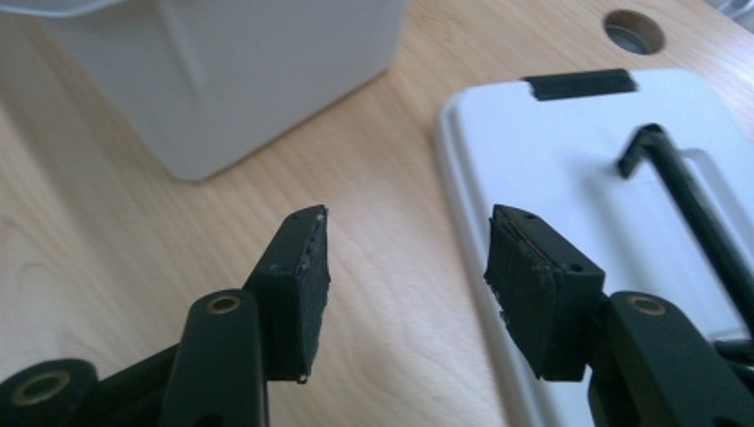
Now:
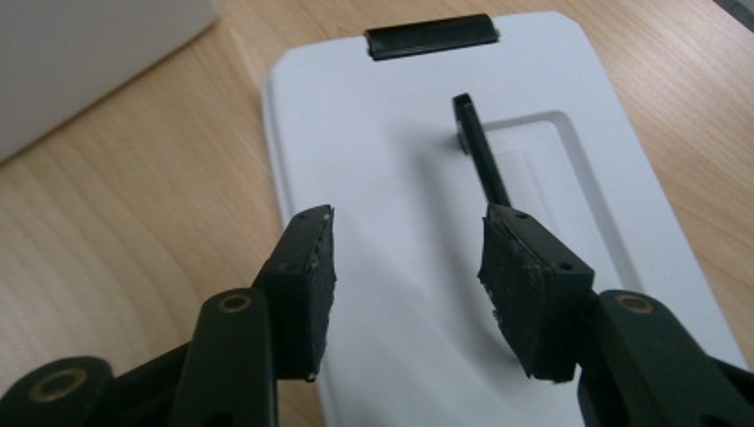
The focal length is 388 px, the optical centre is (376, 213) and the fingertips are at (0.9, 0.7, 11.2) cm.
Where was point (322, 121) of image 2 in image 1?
[503, 146]
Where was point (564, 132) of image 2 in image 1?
[704, 167]
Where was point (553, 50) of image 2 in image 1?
[686, 99]
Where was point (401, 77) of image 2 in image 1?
[563, 115]
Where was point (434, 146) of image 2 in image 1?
[598, 172]
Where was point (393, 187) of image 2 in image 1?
[569, 204]
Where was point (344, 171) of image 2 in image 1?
[525, 188]
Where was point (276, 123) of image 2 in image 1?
[461, 145]
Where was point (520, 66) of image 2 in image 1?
[659, 111]
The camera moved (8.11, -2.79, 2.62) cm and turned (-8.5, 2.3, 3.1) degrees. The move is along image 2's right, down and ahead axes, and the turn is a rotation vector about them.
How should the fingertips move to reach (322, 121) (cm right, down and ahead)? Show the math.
In image 1: (503, 146)
Lens distortion: small
With the camera's turn undone = (503, 146) rotated by (8.5, -2.3, -3.1) degrees = (485, 79)
Disparity in x = 485 − 322 = 163 px
Pixels from centre = 485 − 376 = 109 px
Depth = (focal length × move right − pixels from centre × move ahead) ÷ disparity = (388 × 8.11 − 109 × 2.62) ÷ 163 = (3146.68 − 285.58) ÷ 163 = 2861.1 ÷ 163 = 17.6 cm
Right of the camera = (x − centre x) × depth ÷ focal length = (322 − 376) × 17.6 ÷ 388 = -2.4 cm
Down from the camera = (y − centre y) × depth ÷ focal length = (121 − 213) × 17.6 ÷ 388 = -4.2 cm
Offset = (right, down, depth) − fingertips = (-2.4, -4.2, 17.6) − (0.9, 0.7, 11.2) = (-3.3, -4.9, 6.4) cm
Between the fingers? no
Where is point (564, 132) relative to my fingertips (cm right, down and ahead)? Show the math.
In image 1: (704, 167)
Lens distortion: small
With the camera's turn undone = (704, 167) rotated by (8.5, -2.3, -3.1) degrees = (684, 92)
Disparity in x = 684 − 564 = 120 px
Pixels from centre = 684 − 376 = 308 px
Depth = (focal length × move right − pixels from centre × move ahead) ÷ disparity = (388 × 8.11 − 308 × 2.62) ÷ 120 = (3146.68 − 806.96) ÷ 120 = 2339.72 ÷ 120 = 19.5 cm
Right of the camera = (x − centre x) × depth ÷ focal length = (564 − 376) × 19.5 ÷ 388 = 9.4 cm
Down from the camera = (y − centre y) × depth ÷ focal length = (132 − 213) × 19.5 ÷ 388 = -4.1 cm
Offset = (right, down, depth) − fingertips = (9.4, -4.1, 19.5) − (0.9, 0.7, 11.2) = (8.5, -4.8, 8.3) cm
Between the fingers? no
